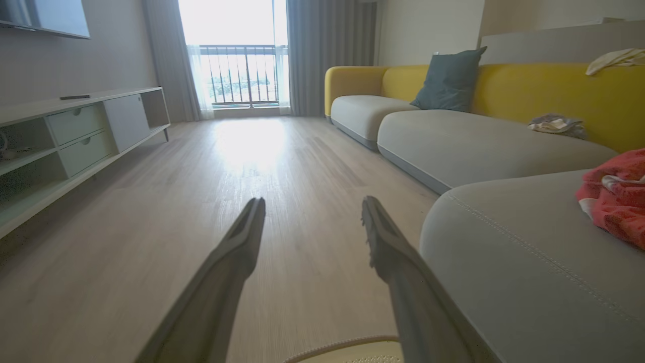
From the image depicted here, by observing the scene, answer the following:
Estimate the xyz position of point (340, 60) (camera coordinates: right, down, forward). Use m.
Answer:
(0.268, -1.572, 3.406)

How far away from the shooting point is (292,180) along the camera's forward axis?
4.741ft

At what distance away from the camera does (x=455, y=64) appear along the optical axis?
160.3cm

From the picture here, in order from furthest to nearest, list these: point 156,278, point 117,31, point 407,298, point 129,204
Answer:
point 117,31 → point 129,204 → point 156,278 → point 407,298

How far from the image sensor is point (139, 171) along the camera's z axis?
1.586 meters

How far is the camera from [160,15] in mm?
2567

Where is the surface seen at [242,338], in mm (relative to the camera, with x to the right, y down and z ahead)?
(-195, 406, 599)

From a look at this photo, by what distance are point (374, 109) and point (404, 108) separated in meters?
0.219

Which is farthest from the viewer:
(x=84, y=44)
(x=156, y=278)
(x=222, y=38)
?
(x=222, y=38)

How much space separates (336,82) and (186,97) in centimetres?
180.1

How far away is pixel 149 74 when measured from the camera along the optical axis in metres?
2.590

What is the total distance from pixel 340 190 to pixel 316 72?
2.519 m

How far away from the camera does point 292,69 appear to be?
3264mm

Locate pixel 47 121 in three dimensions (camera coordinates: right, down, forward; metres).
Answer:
(-1.085, -0.208, 0.923)

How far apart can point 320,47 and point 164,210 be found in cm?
292.0

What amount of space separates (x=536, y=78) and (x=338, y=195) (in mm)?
1155

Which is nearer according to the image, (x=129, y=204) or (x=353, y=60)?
(x=129, y=204)

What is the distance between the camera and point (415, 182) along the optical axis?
55.51 inches

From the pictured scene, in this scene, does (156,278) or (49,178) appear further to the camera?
(49,178)

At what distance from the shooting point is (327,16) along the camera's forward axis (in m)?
3.162

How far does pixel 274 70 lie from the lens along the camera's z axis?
10.851 ft

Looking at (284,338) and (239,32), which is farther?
(239,32)

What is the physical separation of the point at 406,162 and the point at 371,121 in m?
0.521
